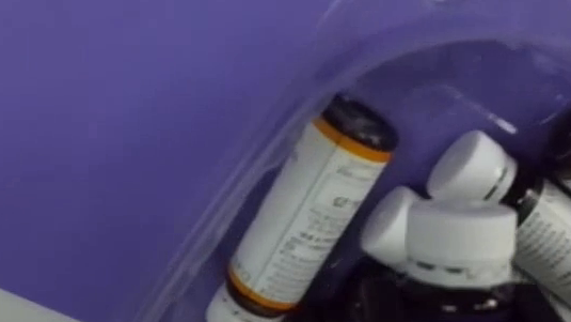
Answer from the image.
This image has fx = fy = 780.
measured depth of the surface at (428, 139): 22.6cm.
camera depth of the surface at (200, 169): 23.7cm.
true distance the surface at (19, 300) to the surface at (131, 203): 5.6cm.
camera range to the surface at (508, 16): 21.0cm.
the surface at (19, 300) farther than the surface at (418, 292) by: 10.2cm.
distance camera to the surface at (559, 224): 20.7cm.
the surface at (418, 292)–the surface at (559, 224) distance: 6.8cm.
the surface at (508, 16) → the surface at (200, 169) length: 9.7cm.
